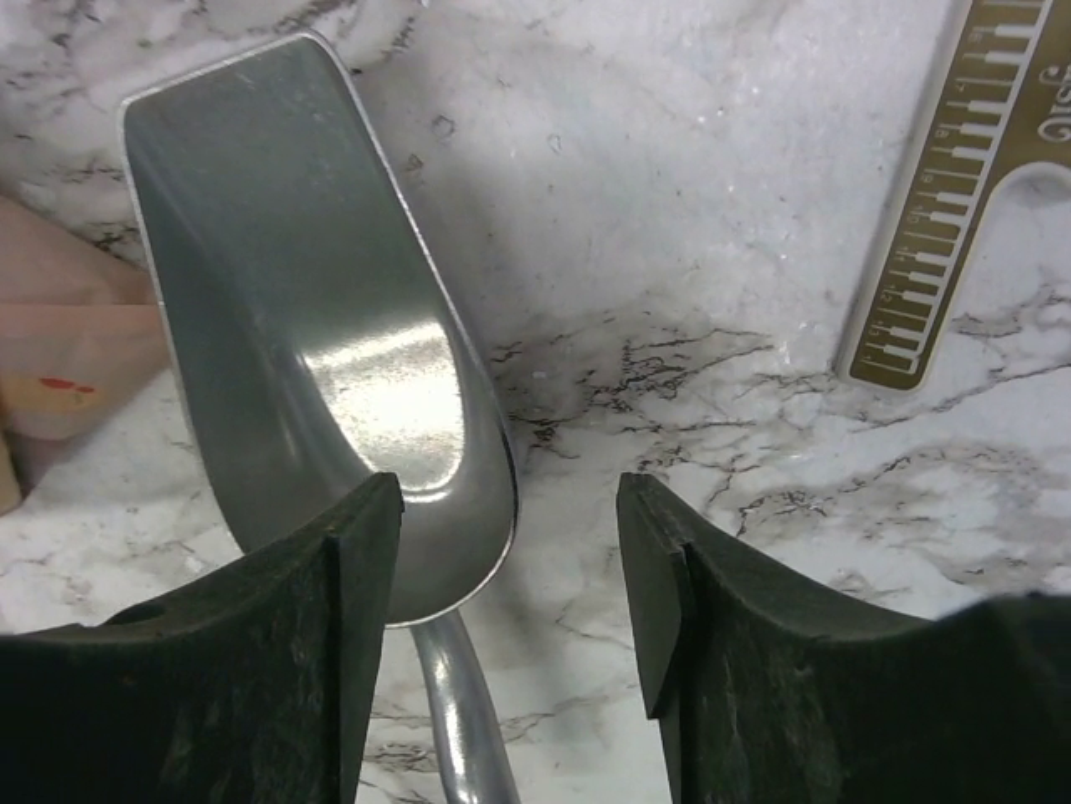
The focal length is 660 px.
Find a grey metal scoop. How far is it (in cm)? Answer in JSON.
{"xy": [328, 364], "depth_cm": 19.3}
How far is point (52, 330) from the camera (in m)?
0.162
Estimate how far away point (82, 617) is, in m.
0.241
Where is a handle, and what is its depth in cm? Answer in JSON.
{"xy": [474, 762], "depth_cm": 18.2}
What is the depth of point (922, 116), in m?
0.151
